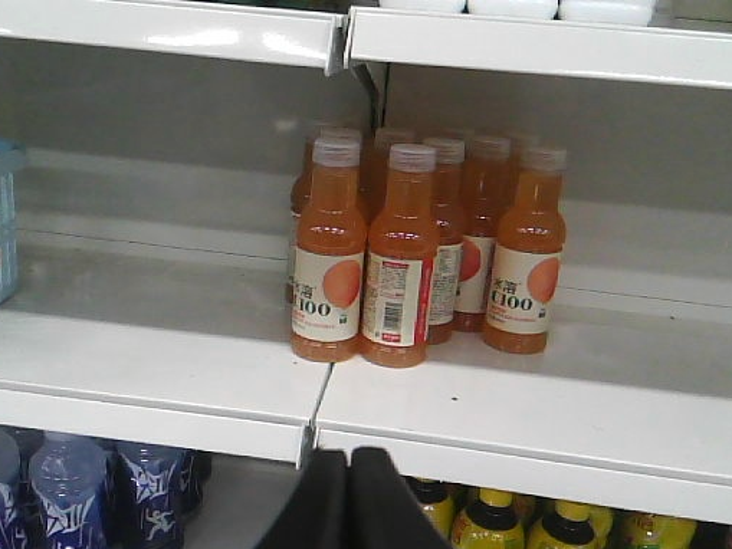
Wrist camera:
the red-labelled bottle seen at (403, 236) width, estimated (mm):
58
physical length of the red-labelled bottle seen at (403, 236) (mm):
198
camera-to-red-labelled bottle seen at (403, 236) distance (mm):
613
